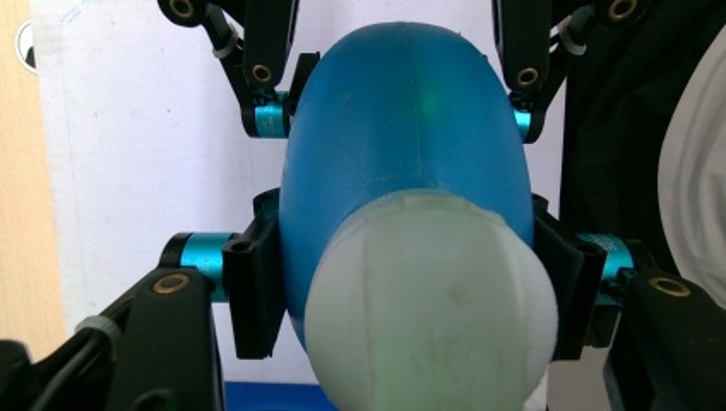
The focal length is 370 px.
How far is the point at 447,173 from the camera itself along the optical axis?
0.240 ft

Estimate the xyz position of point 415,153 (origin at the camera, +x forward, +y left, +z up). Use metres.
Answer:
(0.073, -0.010, 0.010)

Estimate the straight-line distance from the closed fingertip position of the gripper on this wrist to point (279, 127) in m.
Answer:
0.051

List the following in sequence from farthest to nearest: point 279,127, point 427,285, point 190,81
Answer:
1. point 190,81
2. point 279,127
3. point 427,285

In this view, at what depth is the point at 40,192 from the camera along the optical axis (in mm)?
384

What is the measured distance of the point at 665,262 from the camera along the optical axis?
34.5 cm

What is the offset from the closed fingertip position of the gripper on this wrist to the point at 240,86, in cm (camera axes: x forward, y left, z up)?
(0.3, 4.8, 4.5)

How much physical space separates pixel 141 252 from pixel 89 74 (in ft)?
0.582

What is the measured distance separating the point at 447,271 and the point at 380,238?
11 millimetres

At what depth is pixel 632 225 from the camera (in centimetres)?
34.9

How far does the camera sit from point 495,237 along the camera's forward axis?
0.064m

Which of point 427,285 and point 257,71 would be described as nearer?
point 427,285

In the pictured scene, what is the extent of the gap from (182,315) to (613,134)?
1.290 feet

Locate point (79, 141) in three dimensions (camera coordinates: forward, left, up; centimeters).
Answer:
(35.8, 27.6, 6.3)

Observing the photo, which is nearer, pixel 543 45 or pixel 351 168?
pixel 351 168

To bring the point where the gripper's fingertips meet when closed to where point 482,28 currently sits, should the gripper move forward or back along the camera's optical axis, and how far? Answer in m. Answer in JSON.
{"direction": "forward", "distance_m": 0.229}

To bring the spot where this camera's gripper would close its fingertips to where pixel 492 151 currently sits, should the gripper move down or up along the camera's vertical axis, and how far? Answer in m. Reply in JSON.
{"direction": "up", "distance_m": 0.019}

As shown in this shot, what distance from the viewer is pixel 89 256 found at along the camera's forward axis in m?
0.372

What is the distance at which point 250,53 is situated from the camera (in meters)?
0.102

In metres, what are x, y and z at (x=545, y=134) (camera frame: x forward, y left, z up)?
(0.354, -0.174, 0.068)

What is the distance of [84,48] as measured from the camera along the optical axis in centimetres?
34.8

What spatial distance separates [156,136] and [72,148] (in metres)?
0.084

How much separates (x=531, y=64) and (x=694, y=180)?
0.980ft

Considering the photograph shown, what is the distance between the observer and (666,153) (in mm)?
321

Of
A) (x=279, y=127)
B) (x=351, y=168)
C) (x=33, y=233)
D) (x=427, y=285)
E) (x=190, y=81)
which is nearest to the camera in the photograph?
(x=427, y=285)

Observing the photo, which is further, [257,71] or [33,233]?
[33,233]
